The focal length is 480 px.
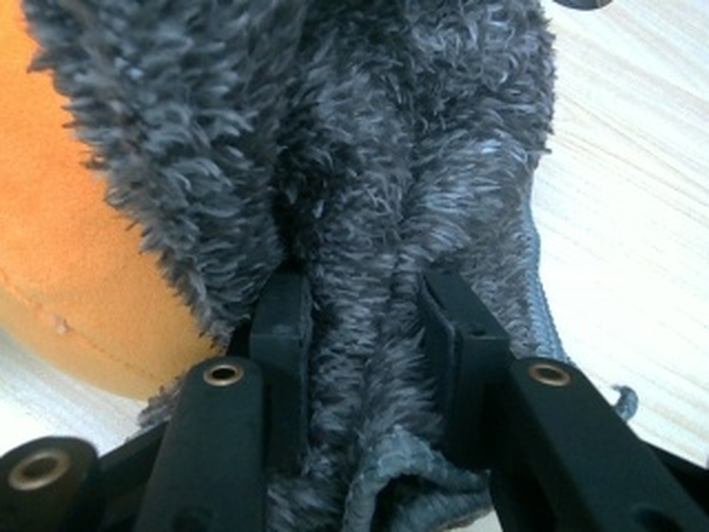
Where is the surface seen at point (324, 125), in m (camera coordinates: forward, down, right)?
(0.090, -0.026, -0.006)

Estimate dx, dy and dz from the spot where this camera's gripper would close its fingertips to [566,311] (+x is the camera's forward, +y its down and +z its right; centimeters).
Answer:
(9.1, 1.2, 8.6)

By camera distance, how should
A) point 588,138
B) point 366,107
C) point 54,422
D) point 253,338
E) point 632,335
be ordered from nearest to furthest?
1. point 253,338
2. point 366,107
3. point 54,422
4. point 632,335
5. point 588,138

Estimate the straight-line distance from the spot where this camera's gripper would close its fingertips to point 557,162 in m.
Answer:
0.157

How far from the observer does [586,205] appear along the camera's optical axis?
22.2 cm

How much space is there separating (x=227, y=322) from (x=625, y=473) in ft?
0.203

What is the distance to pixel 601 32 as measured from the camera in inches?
10.17

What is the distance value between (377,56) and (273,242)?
0.042m

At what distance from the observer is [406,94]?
9.8cm

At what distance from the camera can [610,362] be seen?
20.0 centimetres

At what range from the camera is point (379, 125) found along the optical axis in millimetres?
95

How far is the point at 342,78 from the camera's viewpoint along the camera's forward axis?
91mm

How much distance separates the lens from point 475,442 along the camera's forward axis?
7.9 cm

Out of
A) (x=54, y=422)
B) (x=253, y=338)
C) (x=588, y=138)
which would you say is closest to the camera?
(x=253, y=338)

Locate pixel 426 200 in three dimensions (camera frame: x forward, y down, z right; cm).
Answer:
(9.9, -1.3, 1.4)

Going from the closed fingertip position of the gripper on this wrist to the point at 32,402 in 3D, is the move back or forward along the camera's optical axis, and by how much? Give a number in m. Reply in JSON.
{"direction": "forward", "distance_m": 0.048}

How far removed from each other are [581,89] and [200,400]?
24.6 centimetres

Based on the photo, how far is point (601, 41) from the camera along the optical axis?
0.841ft

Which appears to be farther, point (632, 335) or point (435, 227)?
point (632, 335)

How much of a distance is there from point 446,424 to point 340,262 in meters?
0.035

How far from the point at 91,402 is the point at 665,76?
0.993ft

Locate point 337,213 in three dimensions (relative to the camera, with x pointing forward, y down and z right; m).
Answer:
(0.093, -0.010, -0.003)

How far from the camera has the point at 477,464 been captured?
0.261ft

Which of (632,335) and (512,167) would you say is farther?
(632,335)

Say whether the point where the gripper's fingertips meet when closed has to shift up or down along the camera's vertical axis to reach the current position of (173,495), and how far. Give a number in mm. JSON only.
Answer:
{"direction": "down", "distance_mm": 17}

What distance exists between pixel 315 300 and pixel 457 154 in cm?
4.2

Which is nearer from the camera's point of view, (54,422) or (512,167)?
(512,167)
